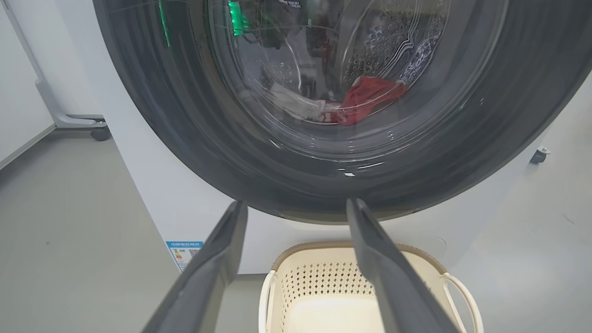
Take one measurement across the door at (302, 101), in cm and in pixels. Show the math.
True span ≈ 41.9 cm
Endpoints: (133, 101), (568, 101)
Apparent span = 568 - 133 = 435 px
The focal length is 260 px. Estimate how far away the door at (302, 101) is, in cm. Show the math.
Depth = focal length · true span / apparent span = 260 · 41.9 / 435 = 25.0 cm
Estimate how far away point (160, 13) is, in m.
0.211
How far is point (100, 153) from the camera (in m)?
0.784
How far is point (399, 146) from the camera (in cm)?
31.8
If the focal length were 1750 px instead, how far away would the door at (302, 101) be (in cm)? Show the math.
Depth = focal length · true span / apparent span = 1750 · 41.9 / 435 = 168.6 cm
